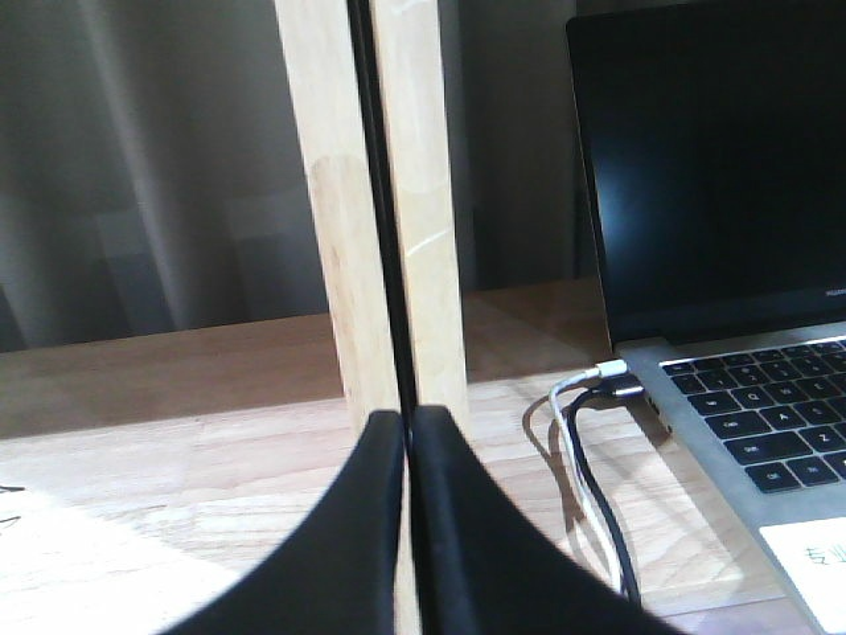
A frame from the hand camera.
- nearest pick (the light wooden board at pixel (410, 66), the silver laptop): The light wooden board.
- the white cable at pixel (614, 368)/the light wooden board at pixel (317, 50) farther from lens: The white cable.
